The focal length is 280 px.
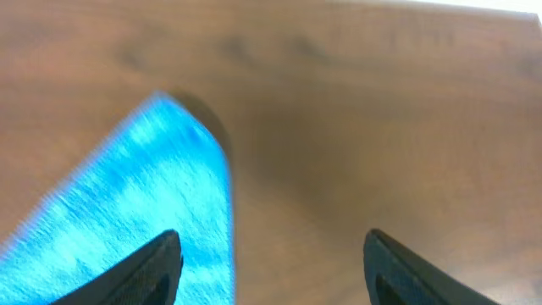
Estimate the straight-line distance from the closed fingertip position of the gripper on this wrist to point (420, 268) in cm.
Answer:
4.8

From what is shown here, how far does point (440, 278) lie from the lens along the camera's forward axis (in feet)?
0.199

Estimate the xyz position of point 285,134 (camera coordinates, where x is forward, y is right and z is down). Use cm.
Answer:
(25.9, 1.6, -1.6)

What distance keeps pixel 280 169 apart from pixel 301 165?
0.021m

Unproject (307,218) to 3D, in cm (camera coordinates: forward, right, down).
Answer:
(24.2, 3.5, 5.9)

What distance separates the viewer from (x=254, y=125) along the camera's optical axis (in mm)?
253

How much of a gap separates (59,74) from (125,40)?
61 millimetres

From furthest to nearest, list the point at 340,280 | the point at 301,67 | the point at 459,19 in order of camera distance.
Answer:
1. the point at 459,19
2. the point at 301,67
3. the point at 340,280

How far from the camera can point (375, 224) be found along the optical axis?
25.5 cm

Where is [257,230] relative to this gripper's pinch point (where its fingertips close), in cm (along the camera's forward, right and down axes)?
(13.4, -0.9, 3.1)

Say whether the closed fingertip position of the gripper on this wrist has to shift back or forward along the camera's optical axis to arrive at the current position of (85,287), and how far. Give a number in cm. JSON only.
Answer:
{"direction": "back", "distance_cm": 3.4}

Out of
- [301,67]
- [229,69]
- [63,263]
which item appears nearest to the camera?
[63,263]

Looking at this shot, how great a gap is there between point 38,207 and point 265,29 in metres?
0.251

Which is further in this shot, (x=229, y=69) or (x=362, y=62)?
(x=362, y=62)

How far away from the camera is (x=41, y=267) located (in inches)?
7.37

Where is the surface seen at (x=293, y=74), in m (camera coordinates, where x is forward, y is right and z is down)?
(0.279, 0.025, -0.078)

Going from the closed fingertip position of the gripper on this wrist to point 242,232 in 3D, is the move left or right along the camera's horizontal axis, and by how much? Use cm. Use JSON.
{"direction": "left", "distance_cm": 2.1}

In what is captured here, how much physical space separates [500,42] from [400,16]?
0.159m

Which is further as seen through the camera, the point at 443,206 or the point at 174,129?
the point at 443,206

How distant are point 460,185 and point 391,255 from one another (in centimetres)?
27.7

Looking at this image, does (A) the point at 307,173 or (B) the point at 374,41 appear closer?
(A) the point at 307,173

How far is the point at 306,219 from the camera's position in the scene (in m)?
0.242

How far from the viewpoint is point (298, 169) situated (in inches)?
9.93

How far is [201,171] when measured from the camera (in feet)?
0.753

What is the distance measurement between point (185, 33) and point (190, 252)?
19.9cm

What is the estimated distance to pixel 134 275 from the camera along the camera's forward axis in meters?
0.065

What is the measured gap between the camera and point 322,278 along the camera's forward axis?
0.231 metres
